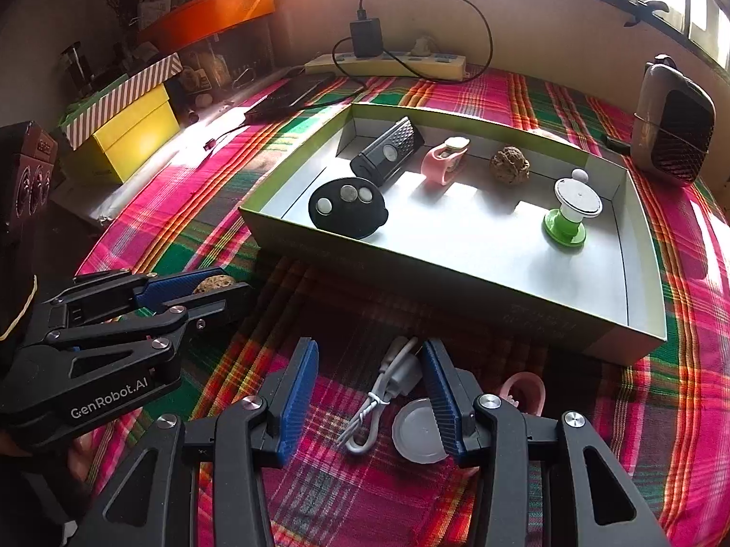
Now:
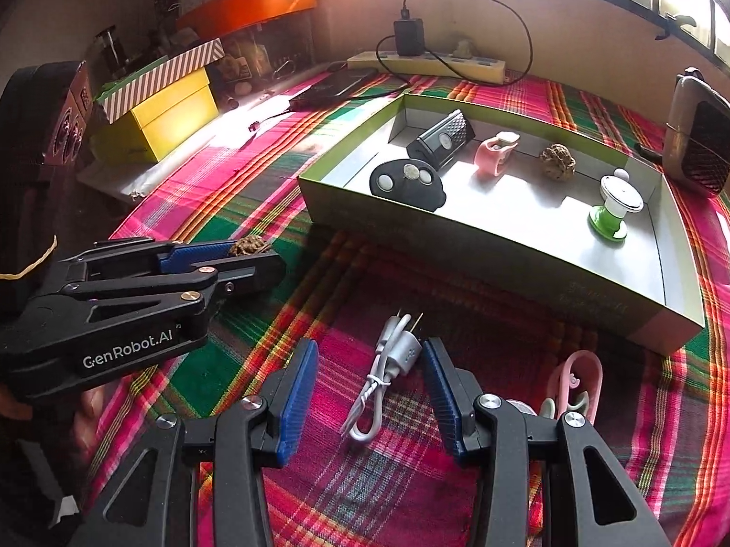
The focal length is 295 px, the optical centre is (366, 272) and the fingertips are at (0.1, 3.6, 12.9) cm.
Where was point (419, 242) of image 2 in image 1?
[357, 267]
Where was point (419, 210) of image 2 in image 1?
[351, 240]
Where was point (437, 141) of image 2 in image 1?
[381, 154]
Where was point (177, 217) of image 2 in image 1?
[140, 244]
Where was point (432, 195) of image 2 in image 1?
[373, 214]
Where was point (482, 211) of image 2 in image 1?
[425, 229]
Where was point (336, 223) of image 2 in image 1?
[279, 250]
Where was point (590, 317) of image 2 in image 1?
[538, 335]
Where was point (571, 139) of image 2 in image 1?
[526, 139]
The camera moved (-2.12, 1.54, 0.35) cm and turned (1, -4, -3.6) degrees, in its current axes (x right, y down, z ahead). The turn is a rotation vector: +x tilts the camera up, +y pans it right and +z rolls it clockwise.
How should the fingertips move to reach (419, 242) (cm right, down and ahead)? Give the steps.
In image 1: (357, 267)
Lens distortion: small
Corrected for the turn = (357, 267) rotated by (-1, 4, 3.6) degrees = (378, 272)
Parallax in x = 378 - 419 = -41 px
Pixels from centre = 378 - 366 = 12 px
Depth = (focal length * move right - pixels from centre * move ahead) / parallax = (295 * (-2.12) - 12 * 0.35) / (-41) = (-625.4 - 4.2) / (-41) = -629.6 / (-41) = 15.4 cm
Right of the camera = (x - centre x) * depth / focal length = (419 - 366) * 15.4 / 295 = 2.8 cm
Down from the camera = (y - centre y) * depth / focal length = (242 - 272) * 15.4 / 295 = -1.6 cm
Offset = (right, down, depth) - fingertips = (2.8, -1.6, 15.4) - (0.1, 3.6, 12.9) = (2.7, -5.2, 2.5) cm
Would closing now pinch that exact spot? no
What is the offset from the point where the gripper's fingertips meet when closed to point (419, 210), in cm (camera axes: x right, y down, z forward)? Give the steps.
In image 1: (351, 240)
Lens distortion: small
Corrected for the turn = (351, 240) rotated by (-1, 4, 3.6) degrees = (373, 245)
Parallax in x = 373 - 419 = -46 px
Pixels from centre = 373 - 366 = 7 px
Depth = (focal length * move right - pixels from centre * move ahead) / parallax = (295 * (-2.12) - 7 * 0.35) / (-46) = (-625.4 - 2.45) / (-46) = -627.85 / (-46) = 13.6 cm
Right of the camera = (x - centre x) * depth / focal length = (419 - 366) * 13.6 / 295 = 2.4 cm
Down from the camera = (y - centre y) * depth / focal length = (210 - 272) * 13.6 / 295 = -2.9 cm
Offset = (right, down, depth) - fingertips = (2.4, -2.9, 13.6) - (0.1, 3.6, 12.9) = (2.3, -6.5, 0.7) cm
Would closing now pinch that exact spot? no
